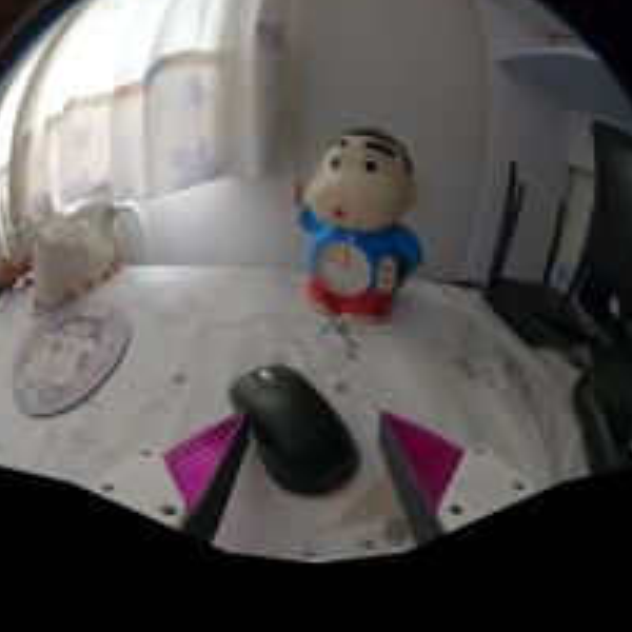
Does point (153, 273) sit beyond the 30 centimetres mark from the camera? yes
Report the depth value at point (206, 263). I need it in centimeters. Just the number. 71
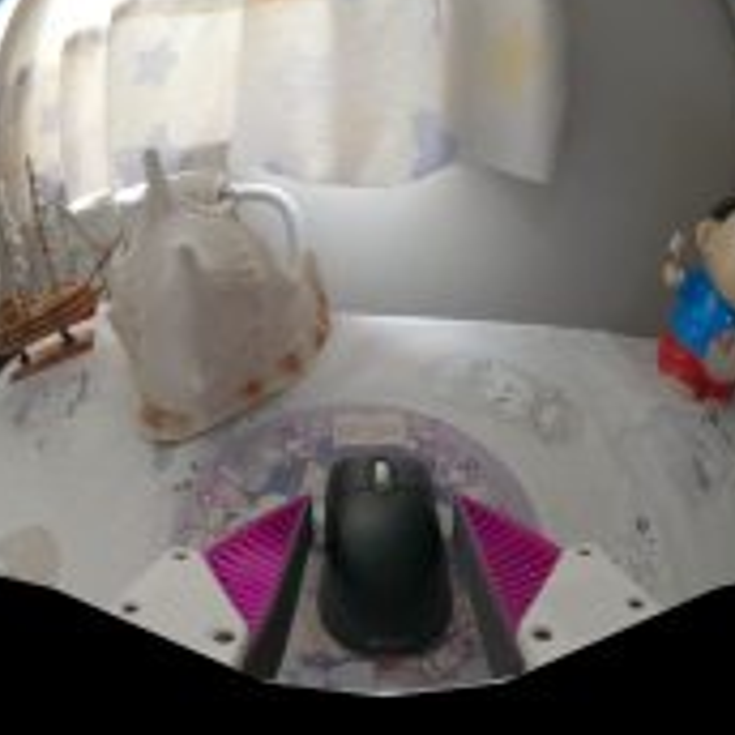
Does point (399, 617) sit beyond the 11 centimetres mark from the camera? yes
Report the depth value at point (96, 194). I need it in centimeters. Just the number. 46
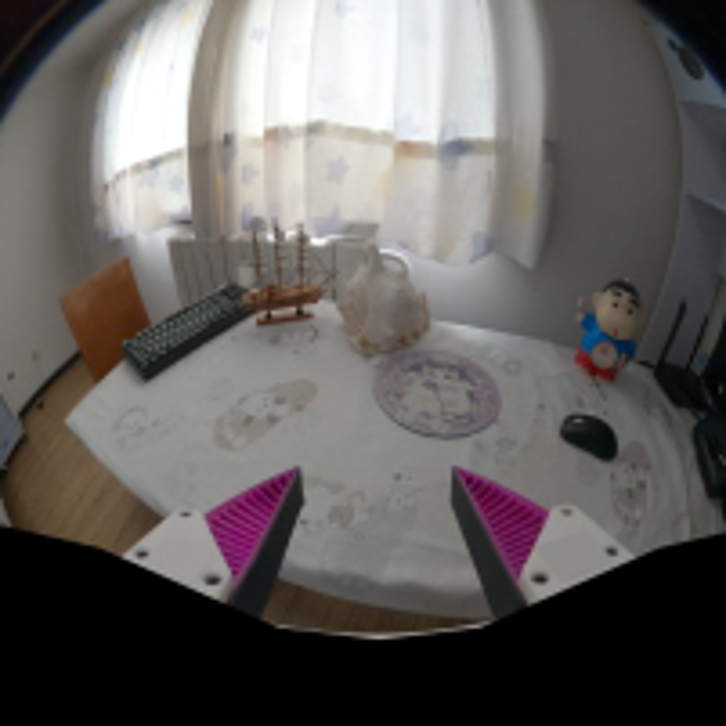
Does point (525, 558) sit beyond the 20 centimetres mark from the camera? no
Report the depth value at point (579, 503). I need it in centimeters. Just the number. 34
